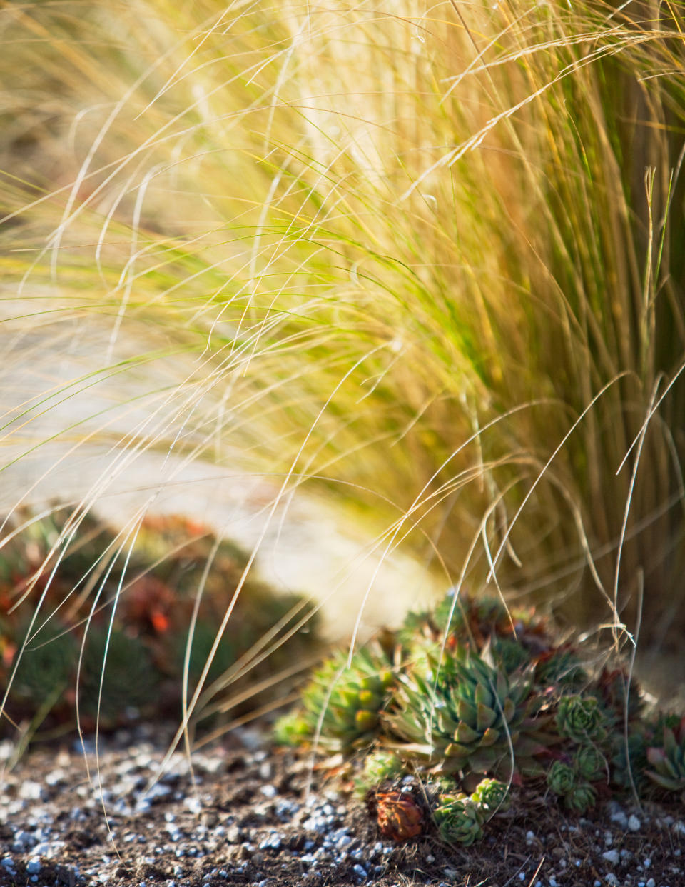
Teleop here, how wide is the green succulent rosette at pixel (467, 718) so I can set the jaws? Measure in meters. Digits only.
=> 0.075
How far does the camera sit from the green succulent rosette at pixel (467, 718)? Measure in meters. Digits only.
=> 0.582
